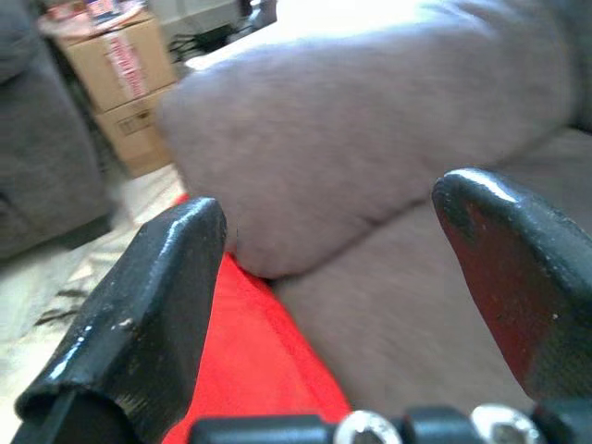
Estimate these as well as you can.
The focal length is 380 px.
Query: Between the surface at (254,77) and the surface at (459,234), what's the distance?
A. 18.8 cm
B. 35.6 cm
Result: B.
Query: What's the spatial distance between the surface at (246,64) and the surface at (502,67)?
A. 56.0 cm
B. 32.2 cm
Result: B.
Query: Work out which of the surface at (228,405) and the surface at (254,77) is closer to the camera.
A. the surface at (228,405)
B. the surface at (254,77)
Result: A.
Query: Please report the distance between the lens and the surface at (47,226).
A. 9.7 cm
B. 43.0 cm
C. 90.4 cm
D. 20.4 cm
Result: C.
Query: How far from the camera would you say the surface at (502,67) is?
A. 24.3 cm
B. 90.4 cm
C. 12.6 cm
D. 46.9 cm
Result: D.
